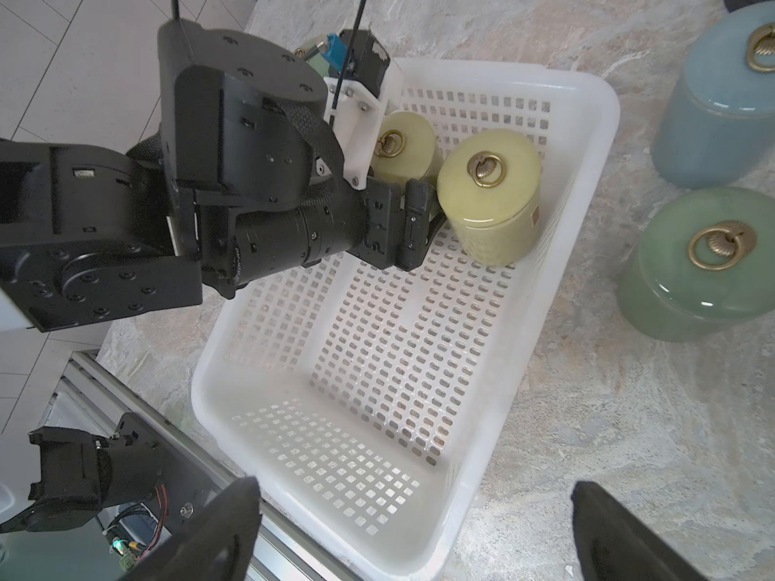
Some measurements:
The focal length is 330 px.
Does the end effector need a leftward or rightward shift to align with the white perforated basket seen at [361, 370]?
Left.
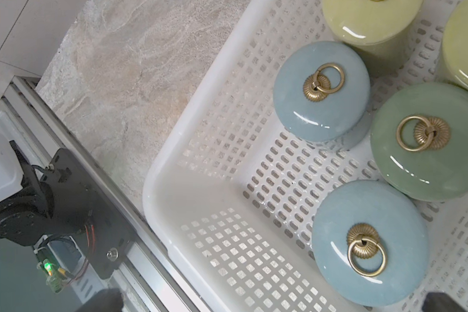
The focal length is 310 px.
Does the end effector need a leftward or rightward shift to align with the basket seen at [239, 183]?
Left.
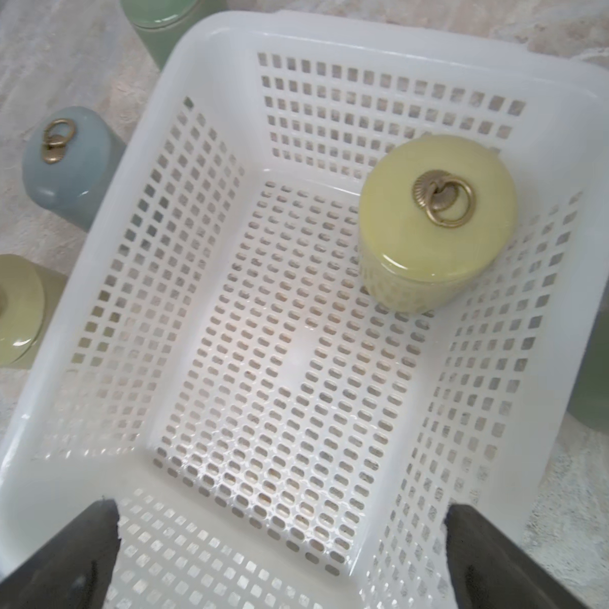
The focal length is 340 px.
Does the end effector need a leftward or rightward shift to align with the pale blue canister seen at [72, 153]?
Left.
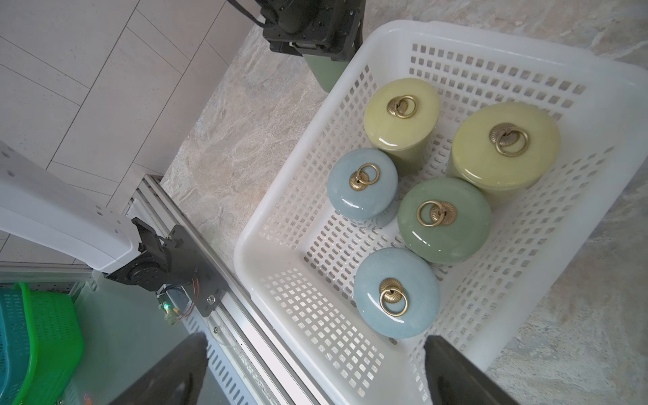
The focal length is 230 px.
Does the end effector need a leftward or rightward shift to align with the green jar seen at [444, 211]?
Right.
